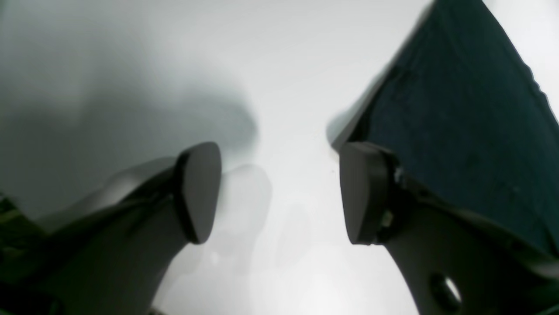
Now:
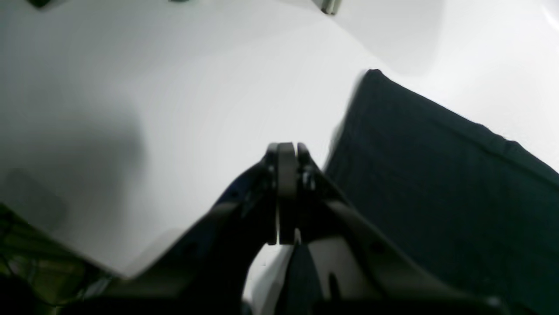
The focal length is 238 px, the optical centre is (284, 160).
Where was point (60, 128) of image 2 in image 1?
out of view
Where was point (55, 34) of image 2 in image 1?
out of view
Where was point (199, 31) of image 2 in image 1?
out of view
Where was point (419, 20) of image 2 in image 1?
out of view
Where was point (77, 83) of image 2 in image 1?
out of view
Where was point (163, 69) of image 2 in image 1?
out of view
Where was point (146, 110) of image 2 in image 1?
out of view
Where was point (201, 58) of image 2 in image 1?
out of view
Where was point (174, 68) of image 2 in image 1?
out of view
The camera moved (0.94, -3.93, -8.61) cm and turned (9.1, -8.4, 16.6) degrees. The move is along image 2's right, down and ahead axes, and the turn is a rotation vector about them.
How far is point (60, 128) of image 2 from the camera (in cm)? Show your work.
Match in image 1: out of view, so can't triangulate
Depth by eye ≈ 27.3 cm
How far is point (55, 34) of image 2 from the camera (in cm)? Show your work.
Match in image 1: out of view, so can't triangulate
Depth by eye ≈ 32.8 cm
